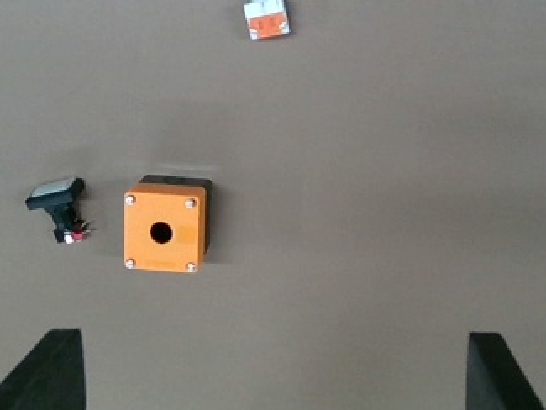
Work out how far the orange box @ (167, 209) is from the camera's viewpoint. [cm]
61.4cm
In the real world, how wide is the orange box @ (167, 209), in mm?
78mm
